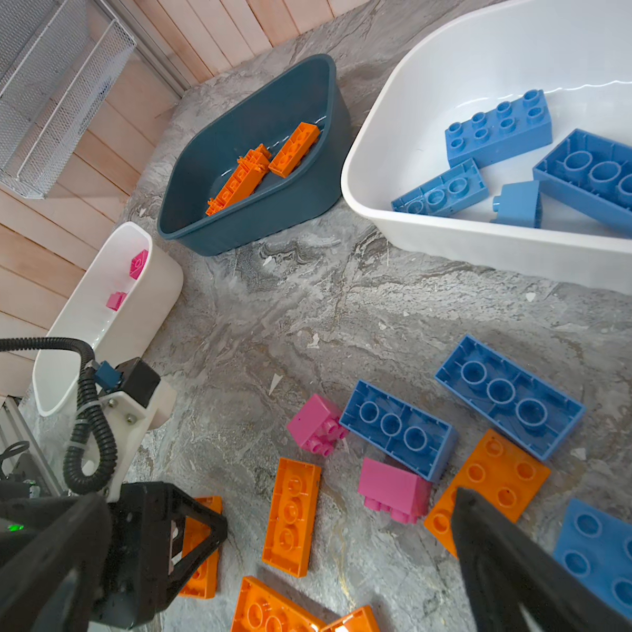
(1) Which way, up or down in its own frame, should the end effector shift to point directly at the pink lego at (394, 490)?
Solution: down
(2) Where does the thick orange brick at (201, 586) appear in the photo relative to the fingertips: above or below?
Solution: below
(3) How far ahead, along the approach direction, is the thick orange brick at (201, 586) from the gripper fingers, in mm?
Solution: 89
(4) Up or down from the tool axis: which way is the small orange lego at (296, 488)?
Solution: down
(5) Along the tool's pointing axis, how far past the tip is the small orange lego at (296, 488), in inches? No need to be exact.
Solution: 4
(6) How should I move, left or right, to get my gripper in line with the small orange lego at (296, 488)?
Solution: right
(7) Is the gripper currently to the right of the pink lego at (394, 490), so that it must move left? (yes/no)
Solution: no
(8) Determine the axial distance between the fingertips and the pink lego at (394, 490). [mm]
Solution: 69
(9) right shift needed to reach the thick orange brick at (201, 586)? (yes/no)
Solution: no
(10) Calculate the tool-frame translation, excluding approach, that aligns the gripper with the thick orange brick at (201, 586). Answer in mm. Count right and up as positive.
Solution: -55, -208
